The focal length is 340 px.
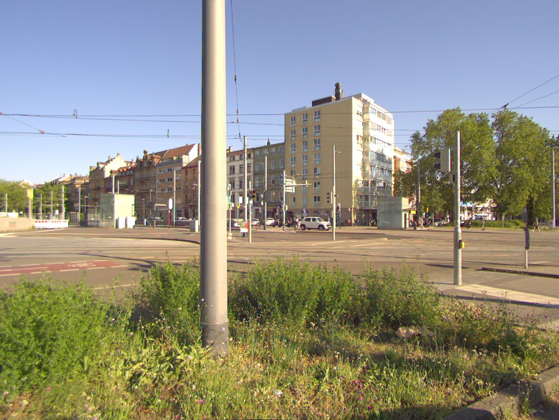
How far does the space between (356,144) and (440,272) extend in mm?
58575

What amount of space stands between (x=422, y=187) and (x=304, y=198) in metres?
21.8

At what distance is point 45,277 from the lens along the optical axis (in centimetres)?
809

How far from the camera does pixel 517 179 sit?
2372 inches

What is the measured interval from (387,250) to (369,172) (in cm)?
5423

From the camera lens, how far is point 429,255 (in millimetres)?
13764

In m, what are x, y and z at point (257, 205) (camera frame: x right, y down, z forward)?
(-5.00, -0.87, 78.00)

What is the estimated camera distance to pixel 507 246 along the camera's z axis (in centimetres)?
1755

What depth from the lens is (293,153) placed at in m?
71.9

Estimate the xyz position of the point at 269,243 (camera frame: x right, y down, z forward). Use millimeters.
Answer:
(-545, 1738, 18814)

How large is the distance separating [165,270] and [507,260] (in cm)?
1129

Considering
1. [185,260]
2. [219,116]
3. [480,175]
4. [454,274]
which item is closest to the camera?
[219,116]

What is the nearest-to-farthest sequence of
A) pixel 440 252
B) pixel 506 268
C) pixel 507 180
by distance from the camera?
pixel 506 268 < pixel 440 252 < pixel 507 180

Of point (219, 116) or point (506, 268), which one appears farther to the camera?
point (506, 268)

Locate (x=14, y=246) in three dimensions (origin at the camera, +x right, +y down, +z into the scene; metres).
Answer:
(-12.73, 1.67, 15.86)

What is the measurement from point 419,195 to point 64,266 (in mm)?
59072

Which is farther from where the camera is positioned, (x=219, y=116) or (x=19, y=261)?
(x=19, y=261)

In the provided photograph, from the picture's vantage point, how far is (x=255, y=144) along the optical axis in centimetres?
7735

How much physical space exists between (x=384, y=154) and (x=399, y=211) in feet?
94.4

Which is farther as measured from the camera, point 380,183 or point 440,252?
point 380,183

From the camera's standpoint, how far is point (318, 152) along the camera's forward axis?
67.9 m

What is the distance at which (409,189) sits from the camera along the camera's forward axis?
201 feet

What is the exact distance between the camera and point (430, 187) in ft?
210
